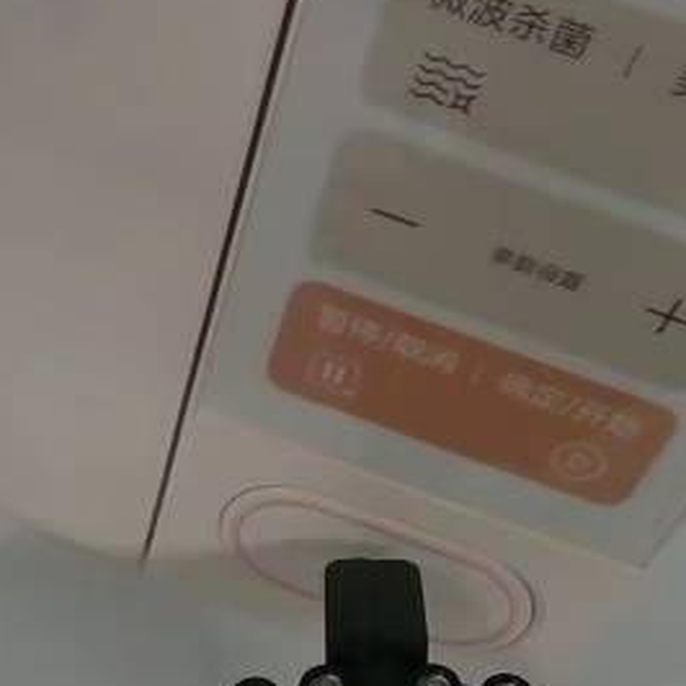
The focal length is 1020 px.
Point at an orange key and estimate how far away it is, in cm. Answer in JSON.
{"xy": [465, 393], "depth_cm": 15.0}
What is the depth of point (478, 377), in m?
0.148
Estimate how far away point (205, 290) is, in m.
0.152
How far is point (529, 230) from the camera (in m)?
0.132
